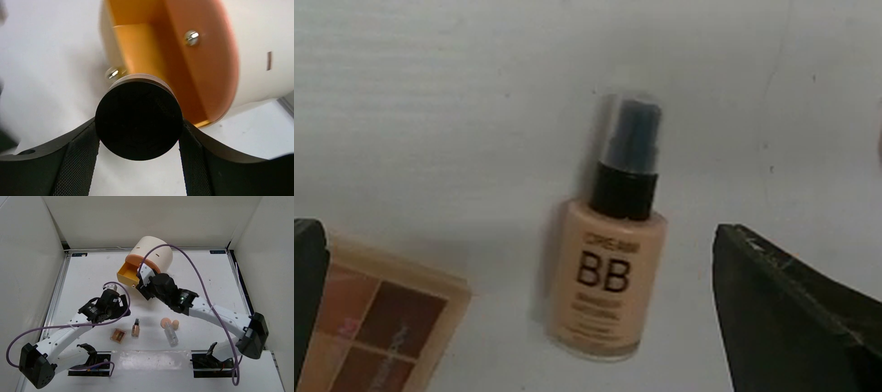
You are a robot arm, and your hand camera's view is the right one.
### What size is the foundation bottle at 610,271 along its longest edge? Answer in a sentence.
I make the foundation bottle at 610,271 about 9.7 centimetres.

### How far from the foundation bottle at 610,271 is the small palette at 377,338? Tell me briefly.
Estimated: 8.7 centimetres.

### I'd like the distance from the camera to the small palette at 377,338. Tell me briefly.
Estimated at 25.5 centimetres.

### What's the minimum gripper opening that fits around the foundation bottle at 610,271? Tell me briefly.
roughly 3.8 centimetres

